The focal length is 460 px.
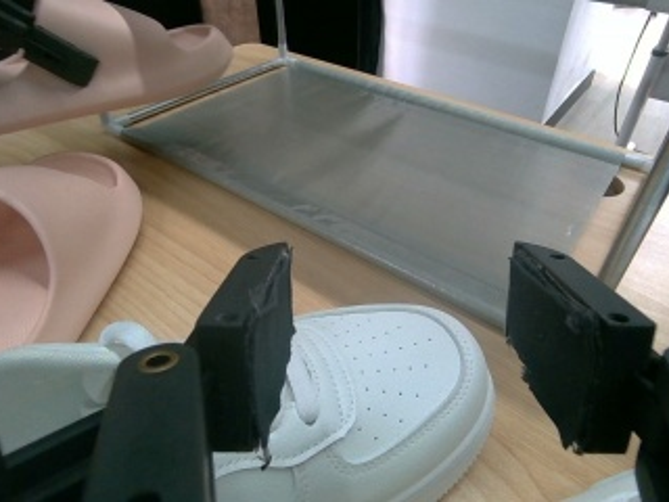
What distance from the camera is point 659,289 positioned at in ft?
0.97

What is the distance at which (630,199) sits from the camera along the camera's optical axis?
372 millimetres

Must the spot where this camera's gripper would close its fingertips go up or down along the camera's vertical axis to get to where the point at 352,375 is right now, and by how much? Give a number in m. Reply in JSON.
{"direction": "down", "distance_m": 0.044}

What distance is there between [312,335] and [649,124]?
2023 mm

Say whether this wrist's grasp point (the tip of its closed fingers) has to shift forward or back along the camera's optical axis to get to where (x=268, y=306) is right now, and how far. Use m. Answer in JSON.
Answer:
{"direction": "back", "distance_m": 0.029}

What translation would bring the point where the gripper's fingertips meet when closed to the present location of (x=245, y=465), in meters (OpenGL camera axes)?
(-0.045, -0.065, -0.041)

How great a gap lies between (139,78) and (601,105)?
215.5 cm

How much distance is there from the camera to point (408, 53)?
6.022 feet

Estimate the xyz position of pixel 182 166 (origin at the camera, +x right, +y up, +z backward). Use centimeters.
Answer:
(-13.8, 7.8, -42.5)

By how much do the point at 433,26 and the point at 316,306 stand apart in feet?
5.64

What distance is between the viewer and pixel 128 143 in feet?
1.53

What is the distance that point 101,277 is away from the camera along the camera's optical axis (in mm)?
301

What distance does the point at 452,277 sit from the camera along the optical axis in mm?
308

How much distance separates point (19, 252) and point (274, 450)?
0.27m

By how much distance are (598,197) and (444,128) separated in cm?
17.0

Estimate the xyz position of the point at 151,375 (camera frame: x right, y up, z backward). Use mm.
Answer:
(-25, -17, -65)

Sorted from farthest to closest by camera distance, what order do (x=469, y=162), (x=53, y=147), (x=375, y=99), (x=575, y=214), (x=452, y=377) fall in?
(x=375, y=99), (x=53, y=147), (x=469, y=162), (x=575, y=214), (x=452, y=377)

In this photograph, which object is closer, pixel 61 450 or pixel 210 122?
pixel 61 450

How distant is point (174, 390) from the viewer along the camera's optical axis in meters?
0.06

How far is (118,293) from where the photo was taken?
310 mm

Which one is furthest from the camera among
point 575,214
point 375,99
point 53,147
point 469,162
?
point 375,99

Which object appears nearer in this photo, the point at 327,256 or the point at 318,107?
the point at 327,256

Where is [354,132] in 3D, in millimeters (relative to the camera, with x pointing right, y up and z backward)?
(21, 122, -468)

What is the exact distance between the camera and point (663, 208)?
36.2 cm

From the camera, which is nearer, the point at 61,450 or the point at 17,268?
the point at 61,450

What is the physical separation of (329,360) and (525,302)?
10.9 centimetres

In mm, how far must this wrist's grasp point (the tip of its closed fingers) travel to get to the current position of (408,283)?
200
